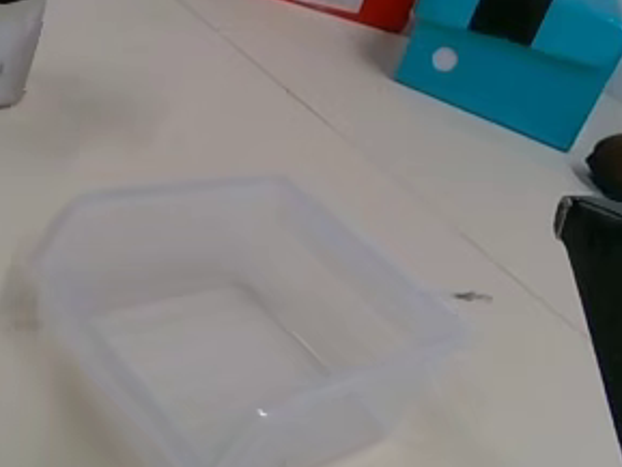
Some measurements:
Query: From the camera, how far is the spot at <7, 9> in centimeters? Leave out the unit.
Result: 37.6
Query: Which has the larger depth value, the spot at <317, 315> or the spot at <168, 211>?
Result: spot at <317, 315>
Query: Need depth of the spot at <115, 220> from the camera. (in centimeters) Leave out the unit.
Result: 28.5
